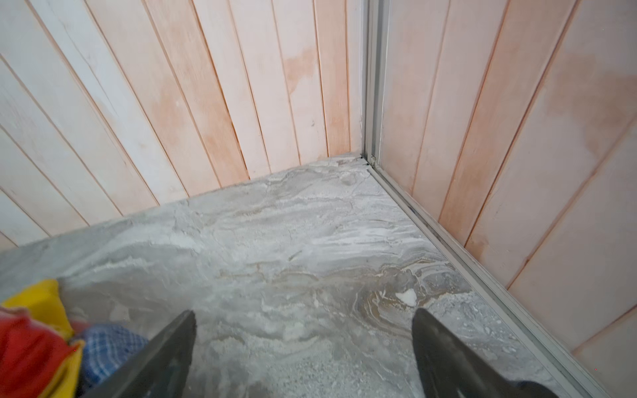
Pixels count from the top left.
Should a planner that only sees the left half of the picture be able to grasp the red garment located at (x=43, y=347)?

yes

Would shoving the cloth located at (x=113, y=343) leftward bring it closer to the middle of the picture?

no

